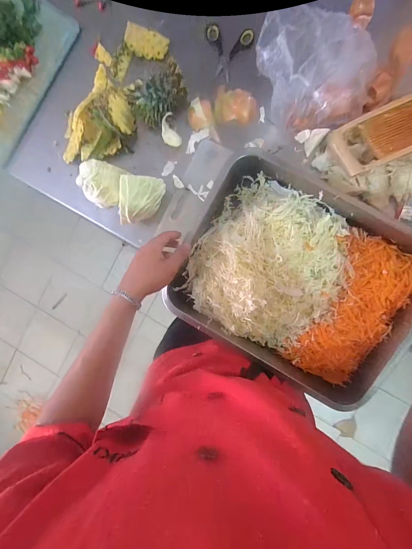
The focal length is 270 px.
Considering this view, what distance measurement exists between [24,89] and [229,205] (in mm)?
514

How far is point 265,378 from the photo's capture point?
47.2 centimetres

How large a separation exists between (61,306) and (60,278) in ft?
0.731

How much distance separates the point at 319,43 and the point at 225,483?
60.5 centimetres

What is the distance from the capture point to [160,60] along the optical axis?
0.550 meters

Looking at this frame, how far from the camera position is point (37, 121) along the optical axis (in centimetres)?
62.9

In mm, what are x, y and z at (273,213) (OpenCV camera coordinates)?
(126, -114, 499)

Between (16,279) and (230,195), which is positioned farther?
(16,279)

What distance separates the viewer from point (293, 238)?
0.489 m

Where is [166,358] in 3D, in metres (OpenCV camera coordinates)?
(-0.086, 0.183, 0.585)

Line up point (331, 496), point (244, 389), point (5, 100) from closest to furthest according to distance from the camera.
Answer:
point (331, 496), point (244, 389), point (5, 100)

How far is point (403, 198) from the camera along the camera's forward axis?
50.9 cm

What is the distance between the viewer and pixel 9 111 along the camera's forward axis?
23.06 inches

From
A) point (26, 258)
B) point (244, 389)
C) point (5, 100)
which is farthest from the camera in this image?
point (26, 258)

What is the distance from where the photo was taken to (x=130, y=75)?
1.874ft

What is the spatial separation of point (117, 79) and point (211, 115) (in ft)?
0.710

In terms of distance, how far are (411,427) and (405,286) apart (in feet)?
0.777

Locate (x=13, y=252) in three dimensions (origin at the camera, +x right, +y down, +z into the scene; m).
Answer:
(-1.206, -0.136, 1.674)

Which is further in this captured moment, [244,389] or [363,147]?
[363,147]

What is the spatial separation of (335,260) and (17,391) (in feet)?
7.985

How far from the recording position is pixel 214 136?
1.816ft

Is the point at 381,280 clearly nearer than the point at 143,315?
Yes

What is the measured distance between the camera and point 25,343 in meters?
2.106
